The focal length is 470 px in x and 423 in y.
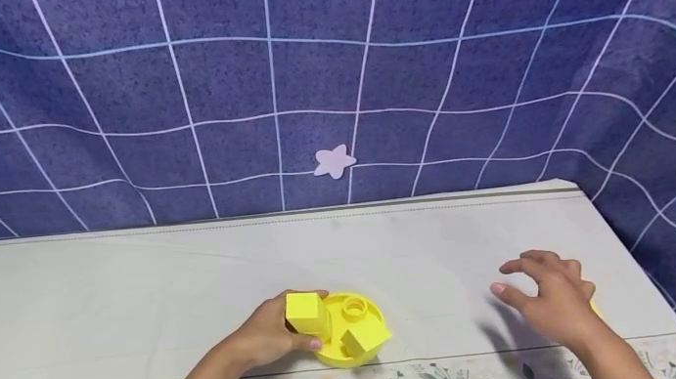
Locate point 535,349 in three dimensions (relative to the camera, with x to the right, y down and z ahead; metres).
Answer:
(0.243, 0.218, 0.560)

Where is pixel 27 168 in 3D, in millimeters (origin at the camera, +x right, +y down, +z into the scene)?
(-393, -29, 584)

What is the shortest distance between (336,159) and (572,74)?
1.084 feet

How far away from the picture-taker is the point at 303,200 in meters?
0.726

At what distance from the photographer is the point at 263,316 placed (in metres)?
0.497

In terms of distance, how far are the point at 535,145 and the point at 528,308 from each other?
1.136 feet

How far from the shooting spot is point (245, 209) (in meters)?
0.715

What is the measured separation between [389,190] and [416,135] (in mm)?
122

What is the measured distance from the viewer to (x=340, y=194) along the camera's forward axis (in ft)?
2.381

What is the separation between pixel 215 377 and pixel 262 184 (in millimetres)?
334

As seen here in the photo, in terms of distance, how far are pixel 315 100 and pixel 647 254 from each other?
1.731ft

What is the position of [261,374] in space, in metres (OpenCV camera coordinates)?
(-0.092, 0.245, 0.534)

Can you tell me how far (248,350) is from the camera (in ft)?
1.503

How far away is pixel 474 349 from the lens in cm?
55.9

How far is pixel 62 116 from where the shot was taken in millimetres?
548

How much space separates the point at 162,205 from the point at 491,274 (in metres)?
0.486

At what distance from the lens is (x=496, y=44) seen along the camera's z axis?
555 millimetres

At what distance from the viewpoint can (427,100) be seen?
0.600 meters
